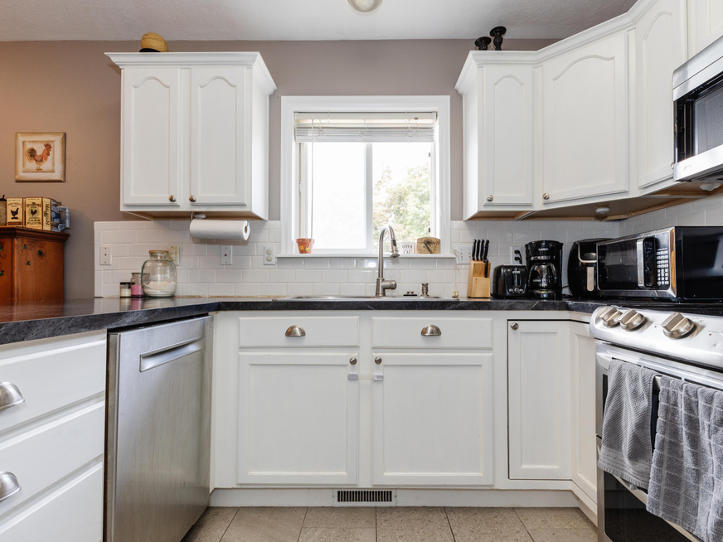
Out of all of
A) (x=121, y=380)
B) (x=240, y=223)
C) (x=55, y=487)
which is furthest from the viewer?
(x=240, y=223)

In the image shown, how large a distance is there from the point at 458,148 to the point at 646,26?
1042 mm

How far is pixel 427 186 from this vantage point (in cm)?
280

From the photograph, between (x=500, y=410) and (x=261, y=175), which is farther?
(x=261, y=175)

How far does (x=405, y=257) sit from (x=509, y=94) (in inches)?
40.1

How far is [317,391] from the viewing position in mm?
1873

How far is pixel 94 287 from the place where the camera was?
266 cm

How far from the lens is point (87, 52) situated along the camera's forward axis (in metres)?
2.72

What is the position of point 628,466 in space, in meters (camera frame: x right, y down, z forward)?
(0.72, 0.53, 1.17)

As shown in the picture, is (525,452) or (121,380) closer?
(121,380)

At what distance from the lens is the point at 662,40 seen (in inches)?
69.5

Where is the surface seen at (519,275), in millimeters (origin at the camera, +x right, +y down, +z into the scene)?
(830, 25, 2300)

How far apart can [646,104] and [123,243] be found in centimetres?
280

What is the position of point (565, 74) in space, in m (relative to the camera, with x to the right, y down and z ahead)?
(1.01, -0.97, 2.17)

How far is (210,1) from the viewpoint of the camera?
2.36 meters

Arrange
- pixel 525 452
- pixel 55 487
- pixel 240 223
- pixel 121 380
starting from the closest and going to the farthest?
pixel 55 487 → pixel 121 380 → pixel 525 452 → pixel 240 223

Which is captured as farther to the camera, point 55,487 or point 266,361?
point 266,361

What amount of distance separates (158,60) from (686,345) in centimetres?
256

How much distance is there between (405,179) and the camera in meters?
2.81

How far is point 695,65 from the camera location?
1449 millimetres

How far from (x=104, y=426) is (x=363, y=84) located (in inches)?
89.2

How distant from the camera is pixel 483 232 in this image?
2592 millimetres

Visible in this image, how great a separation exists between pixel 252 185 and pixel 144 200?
1.85 feet
